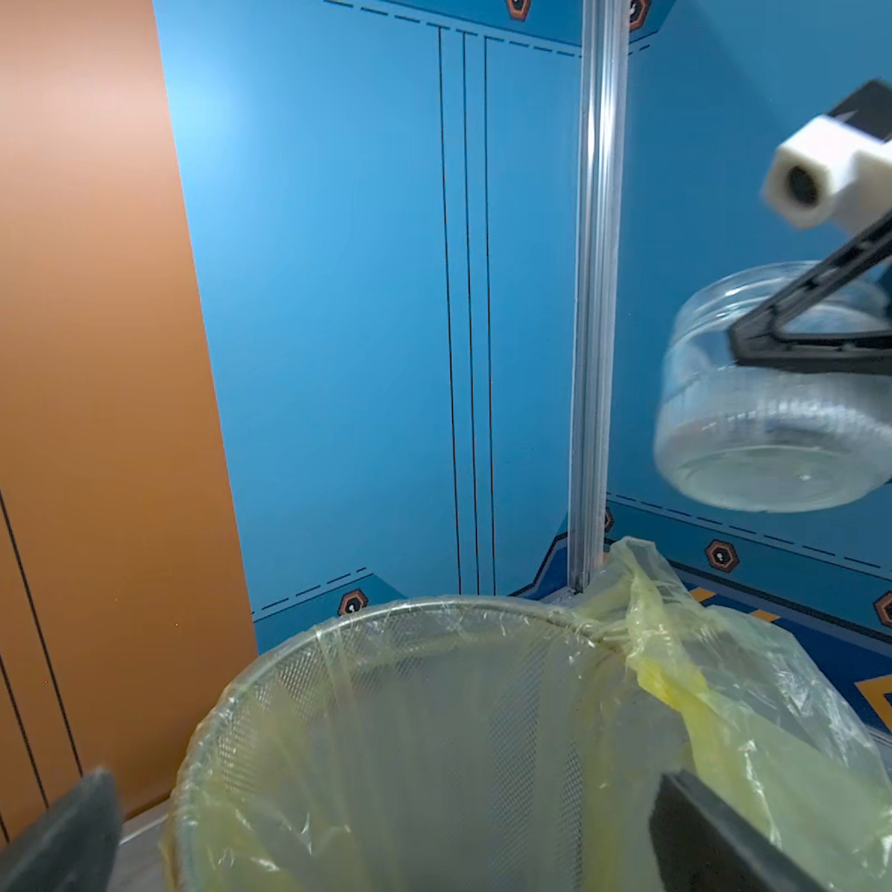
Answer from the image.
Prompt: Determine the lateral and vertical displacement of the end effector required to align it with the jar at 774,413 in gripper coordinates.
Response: Right 5 inches, then up 1 inch

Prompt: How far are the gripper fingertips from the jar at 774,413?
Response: About 7 inches

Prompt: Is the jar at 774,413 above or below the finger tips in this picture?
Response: Above

